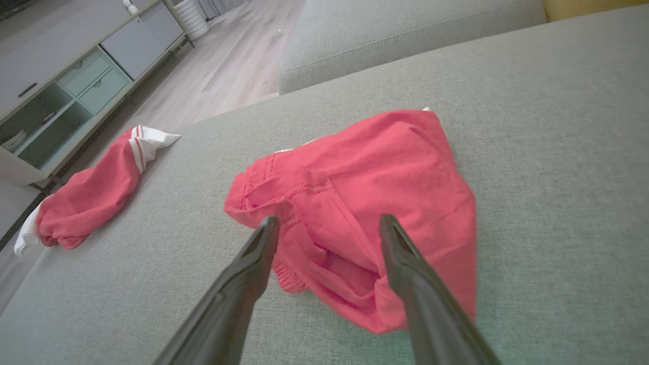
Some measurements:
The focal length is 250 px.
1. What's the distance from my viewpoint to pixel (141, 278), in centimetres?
26.6 centimetres
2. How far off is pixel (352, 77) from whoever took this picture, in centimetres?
35.6 centimetres
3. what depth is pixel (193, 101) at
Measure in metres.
1.680 metres
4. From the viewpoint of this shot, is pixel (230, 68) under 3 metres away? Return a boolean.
true
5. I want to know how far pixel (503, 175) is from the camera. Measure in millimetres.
183 millimetres
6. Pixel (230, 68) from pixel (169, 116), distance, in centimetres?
55.0 centimetres
